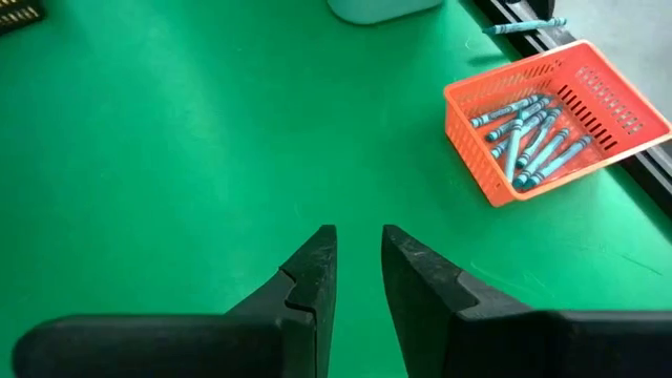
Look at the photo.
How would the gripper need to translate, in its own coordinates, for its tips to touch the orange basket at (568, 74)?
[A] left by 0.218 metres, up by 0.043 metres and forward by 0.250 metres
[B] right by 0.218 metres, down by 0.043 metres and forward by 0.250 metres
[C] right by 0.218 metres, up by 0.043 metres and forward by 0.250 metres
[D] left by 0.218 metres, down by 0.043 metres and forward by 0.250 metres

[C] right by 0.218 metres, up by 0.043 metres and forward by 0.250 metres

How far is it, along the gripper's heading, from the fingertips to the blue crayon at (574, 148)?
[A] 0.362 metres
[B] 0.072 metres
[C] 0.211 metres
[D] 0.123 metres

[C] 0.211 metres

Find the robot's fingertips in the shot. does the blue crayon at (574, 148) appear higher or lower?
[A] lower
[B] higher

[B] higher

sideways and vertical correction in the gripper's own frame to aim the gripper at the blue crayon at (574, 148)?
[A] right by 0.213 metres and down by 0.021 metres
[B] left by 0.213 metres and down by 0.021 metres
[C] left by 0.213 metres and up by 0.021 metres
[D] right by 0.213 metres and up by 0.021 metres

[A] right by 0.213 metres and down by 0.021 metres

